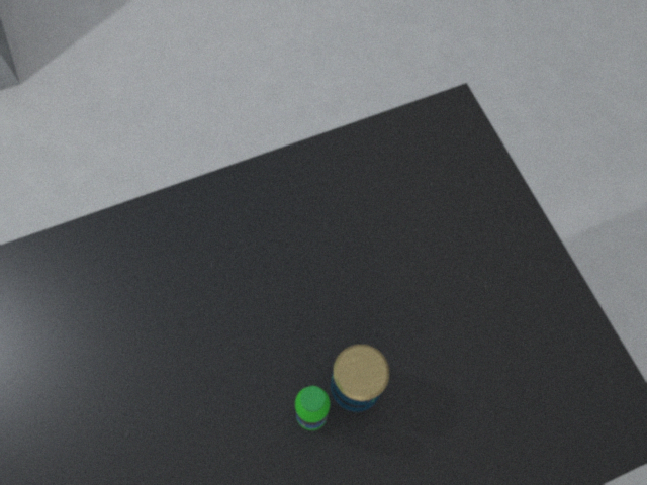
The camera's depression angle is 67°.
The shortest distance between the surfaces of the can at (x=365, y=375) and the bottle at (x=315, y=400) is 1.6 cm.
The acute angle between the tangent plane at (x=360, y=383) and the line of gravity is 90°.
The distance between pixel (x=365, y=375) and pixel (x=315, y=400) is 8.1 cm.
